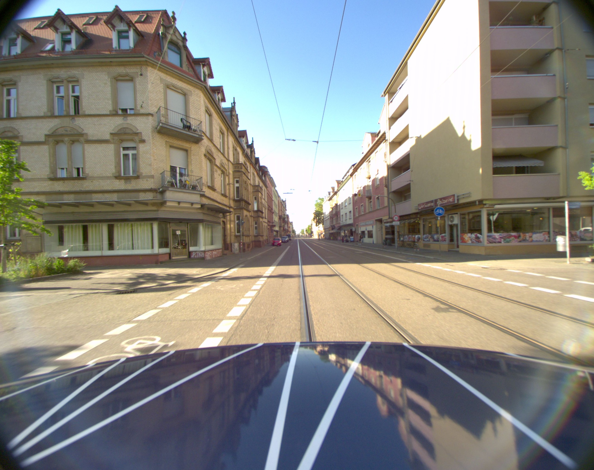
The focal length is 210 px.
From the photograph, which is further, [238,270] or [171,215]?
[171,215]

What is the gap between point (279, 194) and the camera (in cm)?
7961

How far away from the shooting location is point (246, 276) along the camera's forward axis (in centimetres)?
902

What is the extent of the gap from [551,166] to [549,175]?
2.76ft

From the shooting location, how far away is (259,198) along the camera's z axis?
30.9m

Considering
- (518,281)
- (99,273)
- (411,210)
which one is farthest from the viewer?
(411,210)

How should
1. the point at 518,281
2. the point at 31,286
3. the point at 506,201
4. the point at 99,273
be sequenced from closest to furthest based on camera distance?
the point at 518,281
the point at 31,286
the point at 99,273
the point at 506,201

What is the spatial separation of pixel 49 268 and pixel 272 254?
44.7 feet

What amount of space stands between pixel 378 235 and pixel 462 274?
22647 millimetres

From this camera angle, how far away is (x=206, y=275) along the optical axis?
9562 mm

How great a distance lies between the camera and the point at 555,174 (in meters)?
12.0

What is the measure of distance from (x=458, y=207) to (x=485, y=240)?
2846mm

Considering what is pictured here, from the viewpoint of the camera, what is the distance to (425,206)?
54.6ft

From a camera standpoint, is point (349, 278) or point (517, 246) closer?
point (349, 278)

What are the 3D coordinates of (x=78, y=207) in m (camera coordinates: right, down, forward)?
(-13.24, -1.77, 12.56)

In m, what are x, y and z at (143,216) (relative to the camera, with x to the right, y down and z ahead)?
(-9.29, -1.26, 12.52)

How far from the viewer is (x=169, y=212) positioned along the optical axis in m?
13.0

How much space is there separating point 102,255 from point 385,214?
89.5 ft

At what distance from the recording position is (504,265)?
996 cm

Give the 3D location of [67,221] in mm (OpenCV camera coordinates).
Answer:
(-13807, -943, 12513)

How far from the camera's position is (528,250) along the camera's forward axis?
12477mm

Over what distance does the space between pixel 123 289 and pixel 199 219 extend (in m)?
7.58

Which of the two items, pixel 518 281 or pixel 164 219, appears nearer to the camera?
pixel 518 281
